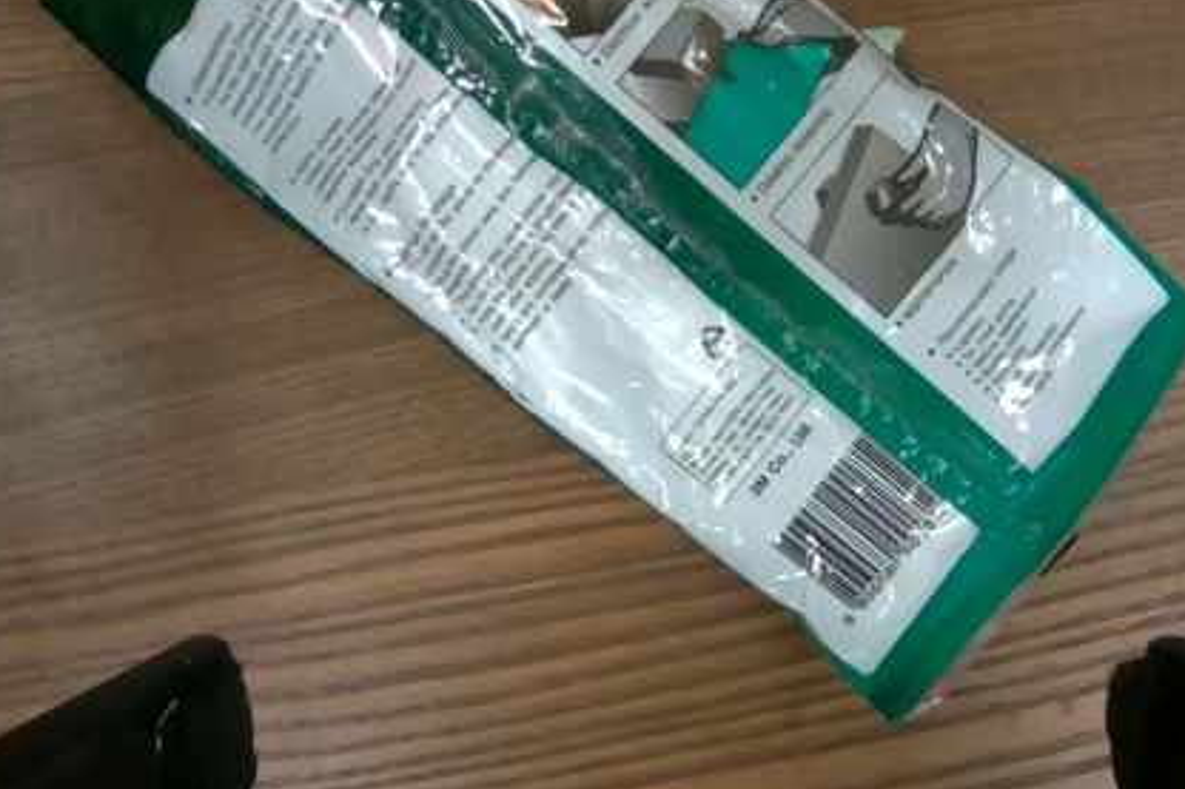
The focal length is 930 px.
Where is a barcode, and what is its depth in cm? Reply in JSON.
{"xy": [858, 525], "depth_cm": 23.2}
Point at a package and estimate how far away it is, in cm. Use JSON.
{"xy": [827, 317], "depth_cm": 22.4}
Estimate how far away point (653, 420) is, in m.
0.226
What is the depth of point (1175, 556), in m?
0.279
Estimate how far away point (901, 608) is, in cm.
23.7
